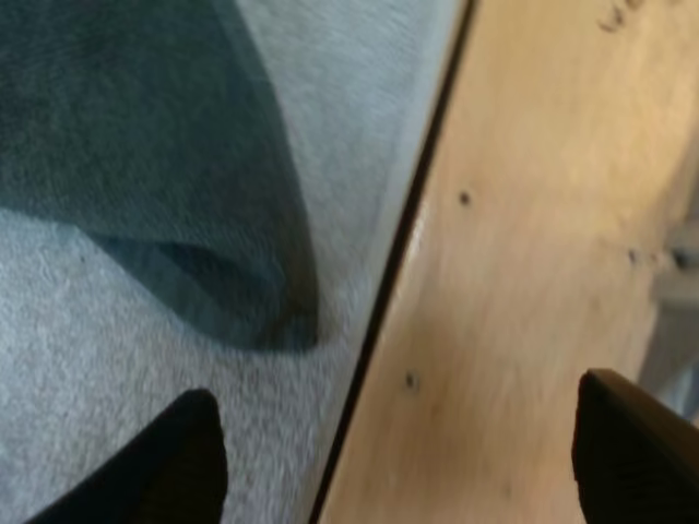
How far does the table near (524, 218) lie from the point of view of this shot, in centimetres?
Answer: 20.9 centimetres
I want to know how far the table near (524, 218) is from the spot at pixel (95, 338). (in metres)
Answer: 0.133 metres
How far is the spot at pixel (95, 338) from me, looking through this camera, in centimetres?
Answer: 19.3 centimetres
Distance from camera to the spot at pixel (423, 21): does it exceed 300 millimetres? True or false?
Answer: false
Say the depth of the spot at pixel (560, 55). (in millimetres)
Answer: 212 millimetres
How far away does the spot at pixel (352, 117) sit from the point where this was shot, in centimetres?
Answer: 20.2 centimetres
